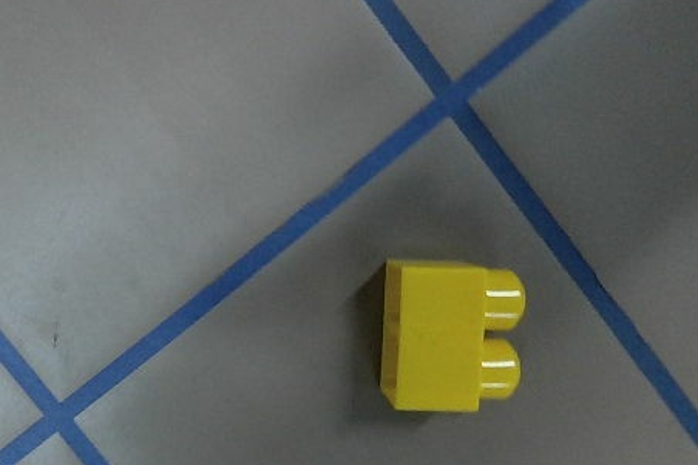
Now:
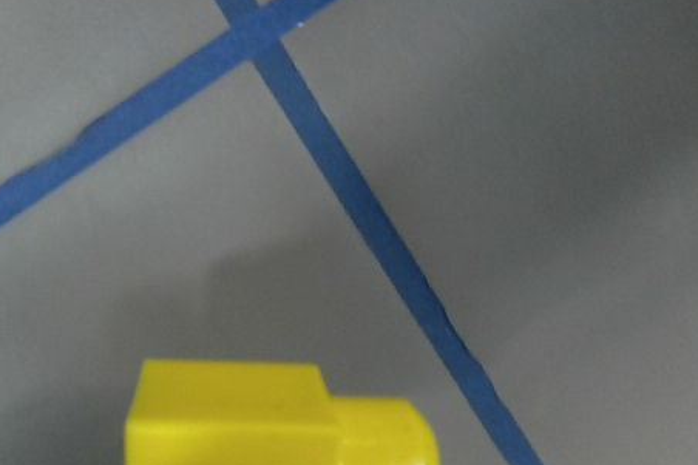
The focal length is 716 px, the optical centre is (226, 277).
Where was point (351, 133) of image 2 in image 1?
[519, 156]
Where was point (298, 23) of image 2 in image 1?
[478, 89]
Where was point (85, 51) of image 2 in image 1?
[345, 122]
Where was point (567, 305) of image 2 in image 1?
[682, 258]
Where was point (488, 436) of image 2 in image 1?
[637, 359]
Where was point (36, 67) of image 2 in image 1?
[314, 135]
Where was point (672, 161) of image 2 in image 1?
out of view
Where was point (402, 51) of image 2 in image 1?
[548, 100]
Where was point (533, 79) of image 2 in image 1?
[637, 108]
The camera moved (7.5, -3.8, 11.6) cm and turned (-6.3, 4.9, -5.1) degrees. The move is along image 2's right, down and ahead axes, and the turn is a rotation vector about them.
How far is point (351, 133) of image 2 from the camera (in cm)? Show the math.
Match in image 1: (519, 156)
Lens distortion: small
With the camera's turn undone = (519, 156) rotated by (6.3, -4.9, 5.1) degrees = (468, 102)
Parallax in x = 468 − 351 = 117 px
Pixels from centre = 468 − 226 = 242 px
Depth = (focal length × move right − pixels from centre × move ahead) / parallax = (716 × 7.5 − 242 × 11.6) / 117 = (5370 − 2807.2) / 117 = 2562.8 / 117 = 21.9 cm
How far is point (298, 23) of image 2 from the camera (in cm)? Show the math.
Match in image 1: (478, 89)
Lens distortion: small
With the camera's turn undone = (478, 89) rotated by (6.3, -4.9, 5.1) degrees = (437, 30)
Parallax in x = 437 − 298 = 139 px
Pixels from centre = 437 − 226 = 211 px
Depth = (focal length × move right − pixels from centre × move ahead) / parallax = (716 × 7.5 − 211 × 11.6) / 139 = (5370 − 2447.6) / 139 = 2922.4 / 139 = 21.0 cm
